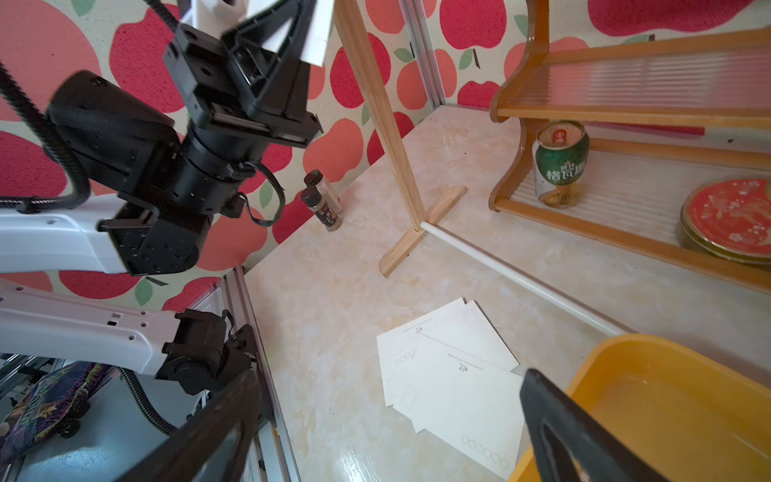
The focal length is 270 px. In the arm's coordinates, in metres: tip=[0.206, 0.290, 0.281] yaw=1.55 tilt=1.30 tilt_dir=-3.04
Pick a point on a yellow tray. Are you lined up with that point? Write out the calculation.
Yellow tray: at (684, 410)
Going straight down, the gripper lands: below the image
Error right in the image ≈ 0.177 m
Error up in the image ≈ 0.042 m
Image right, in the arm's axes = (cos(yaw), sin(yaw)) = (cos(1.55), sin(1.55)) = (0.021, 1.000)
Image up, in the arm's axes = (-sin(yaw), cos(yaw)) = (-1.000, 0.021)
Move = error right × image right + error up × image up = 0.177 × (0.021, 1.000) + 0.042 × (-1.000, 0.021) = (-0.038, 0.178) m
New position = tip + move = (0.206, 0.290) + (-0.038, 0.178) = (0.168, 0.468) m
Distance to move = √((-0.038)² + 0.178²) = 0.182 m
Lined up (within 0.02 m)? 0.182 ≥ 0.02, so no
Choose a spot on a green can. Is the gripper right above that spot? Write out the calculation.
Green can: at (560, 149)
Going straight down, the gripper lands: below the image
Error right in the image ≈ 0.176 m
Error up in the image ≈ 0.286 m
Image right, in the arm's axes = (cos(yaw), sin(yaw)) = (cos(1.55), sin(1.55)) = (0.021, 1.000)
Image up, in the arm's axes = (-sin(yaw), cos(yaw)) = (-1.000, 0.021)
Move = error right × image right + error up × image up = 0.176 × (0.021, 1.000) + 0.286 × (-1.000, 0.021) = (-0.282, 0.182) m
New position = tip + move = (0.206, 0.290) + (-0.282, 0.182) = (-0.076, 0.472) m
Distance to move = √((-0.282)² + 0.182²) = 0.336 m
Lined up (within 0.02 m)? 0.336 ≥ 0.02, so no
